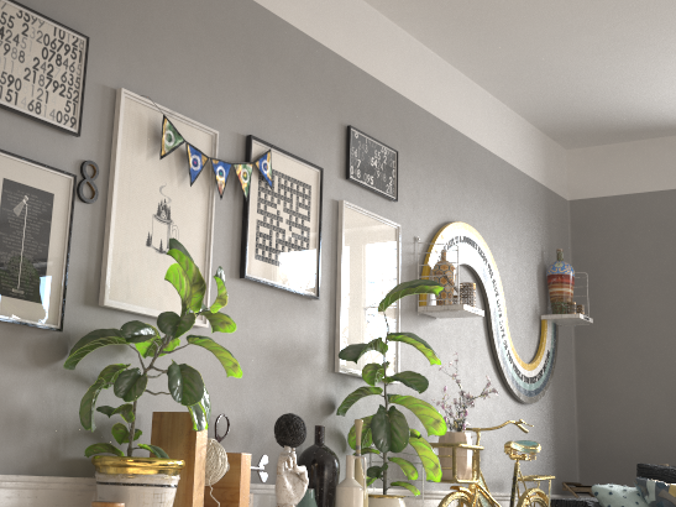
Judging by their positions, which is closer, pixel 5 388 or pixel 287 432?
pixel 5 388

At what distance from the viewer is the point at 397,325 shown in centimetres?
553

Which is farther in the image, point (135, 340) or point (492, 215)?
point (492, 215)

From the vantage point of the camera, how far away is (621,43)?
607cm

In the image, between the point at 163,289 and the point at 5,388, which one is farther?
the point at 163,289

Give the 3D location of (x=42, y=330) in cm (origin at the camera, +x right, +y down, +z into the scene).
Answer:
(-95, 25, 350)

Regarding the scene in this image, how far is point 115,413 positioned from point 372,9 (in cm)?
296

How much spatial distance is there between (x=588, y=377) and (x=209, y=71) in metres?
4.27

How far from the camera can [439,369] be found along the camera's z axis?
18.7ft

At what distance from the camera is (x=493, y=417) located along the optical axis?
21.3 feet

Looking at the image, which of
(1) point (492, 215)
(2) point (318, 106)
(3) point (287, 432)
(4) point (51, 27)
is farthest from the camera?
(1) point (492, 215)

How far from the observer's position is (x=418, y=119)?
600 centimetres

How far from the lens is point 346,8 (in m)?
5.41

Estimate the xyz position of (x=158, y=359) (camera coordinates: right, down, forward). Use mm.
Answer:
(-652, 383, 3980)

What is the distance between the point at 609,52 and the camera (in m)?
6.20

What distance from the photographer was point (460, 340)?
6.21 metres

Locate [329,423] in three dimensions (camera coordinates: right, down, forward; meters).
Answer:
(-0.04, 0.75, 4.95)

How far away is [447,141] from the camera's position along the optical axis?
6303mm

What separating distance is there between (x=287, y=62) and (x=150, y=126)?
1083 mm

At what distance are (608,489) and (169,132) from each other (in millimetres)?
3280

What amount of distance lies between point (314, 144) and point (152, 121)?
118 centimetres

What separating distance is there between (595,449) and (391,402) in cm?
300

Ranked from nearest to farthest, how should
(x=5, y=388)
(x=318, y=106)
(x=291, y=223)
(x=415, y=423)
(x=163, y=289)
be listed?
(x=5, y=388) < (x=163, y=289) < (x=291, y=223) < (x=318, y=106) < (x=415, y=423)
